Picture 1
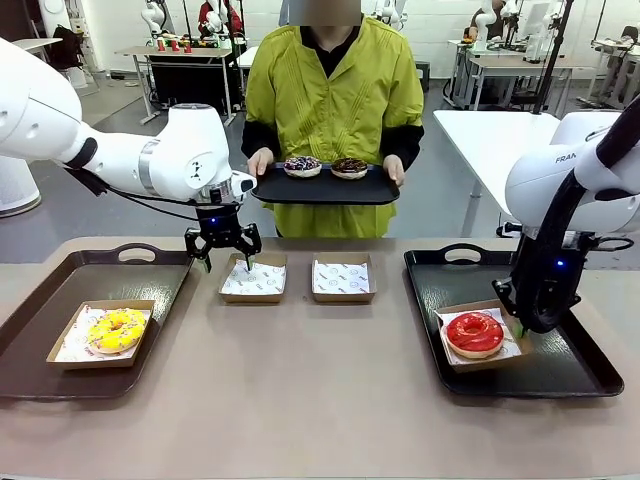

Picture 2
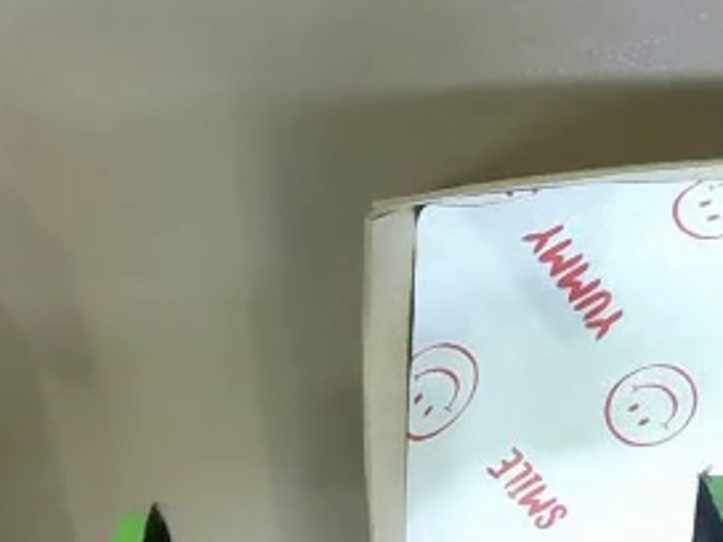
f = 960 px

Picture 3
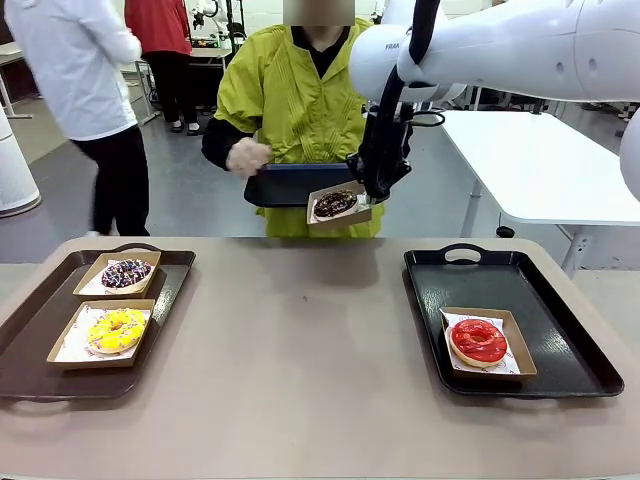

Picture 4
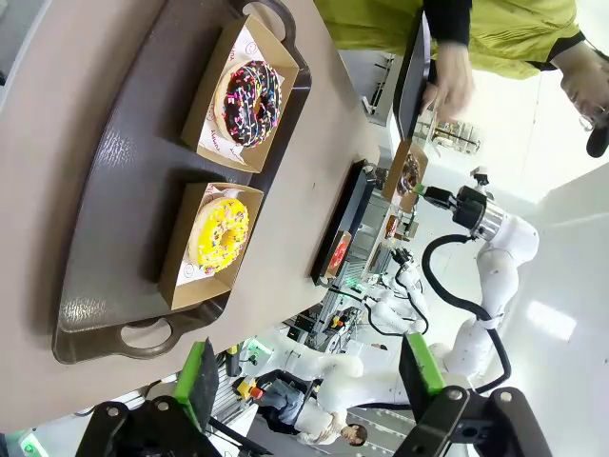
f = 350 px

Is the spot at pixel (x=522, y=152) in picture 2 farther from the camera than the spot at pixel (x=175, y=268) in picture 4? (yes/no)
no

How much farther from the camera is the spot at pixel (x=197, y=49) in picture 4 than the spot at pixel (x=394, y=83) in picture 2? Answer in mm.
133

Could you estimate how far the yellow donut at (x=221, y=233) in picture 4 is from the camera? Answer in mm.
390

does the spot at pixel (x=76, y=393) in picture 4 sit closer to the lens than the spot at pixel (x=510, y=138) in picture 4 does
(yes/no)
yes

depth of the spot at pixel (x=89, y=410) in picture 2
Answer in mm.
173

